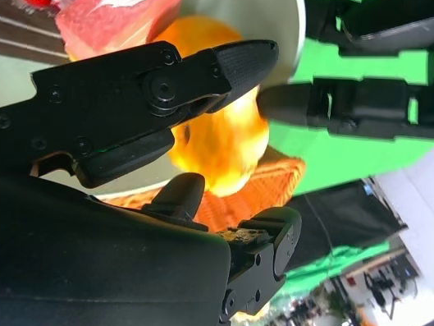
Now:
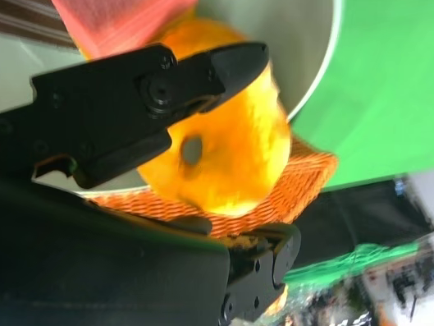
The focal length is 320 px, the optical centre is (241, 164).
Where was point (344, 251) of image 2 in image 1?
[320, 255]
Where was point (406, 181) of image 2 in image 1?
[374, 181]
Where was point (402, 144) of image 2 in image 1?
[364, 148]
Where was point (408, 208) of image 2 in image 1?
[378, 208]
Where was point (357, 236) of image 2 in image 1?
[331, 239]
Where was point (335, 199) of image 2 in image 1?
[308, 203]
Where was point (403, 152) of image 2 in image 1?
[365, 155]
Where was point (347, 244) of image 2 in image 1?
[323, 247]
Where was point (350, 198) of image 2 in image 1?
[323, 203]
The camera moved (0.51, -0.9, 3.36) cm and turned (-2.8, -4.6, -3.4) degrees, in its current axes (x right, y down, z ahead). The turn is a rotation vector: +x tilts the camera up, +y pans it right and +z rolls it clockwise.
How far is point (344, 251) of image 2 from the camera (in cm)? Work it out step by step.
Match in image 1: (320, 255)
Lens distortion: small
Corrected for the turn = (320, 255) rotated by (2.8, 4.6, 3.4) degrees = (341, 245)
Parallax in y = 245 − 251 = -6 px, too small to triangulate
Depth ≈ 92.8 cm
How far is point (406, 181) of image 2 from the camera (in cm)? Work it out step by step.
Match in image 1: (374, 181)
Lens distortion: small
Corrected for the turn = (374, 181) rotated by (2.8, 4.6, 3.4) degrees = (404, 175)
Parallax in y = 175 − 181 = -6 px, too small to triangulate
Depth ≈ 108.4 cm
